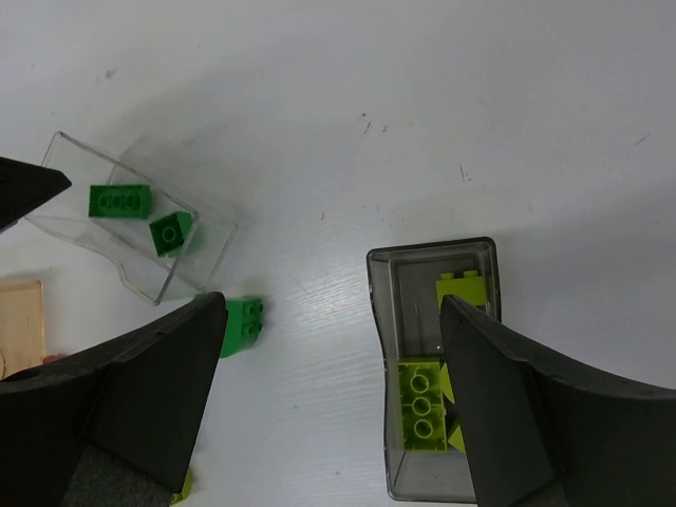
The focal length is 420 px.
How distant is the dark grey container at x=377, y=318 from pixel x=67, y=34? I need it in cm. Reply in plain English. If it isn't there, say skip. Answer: I'd say 44.0 cm.
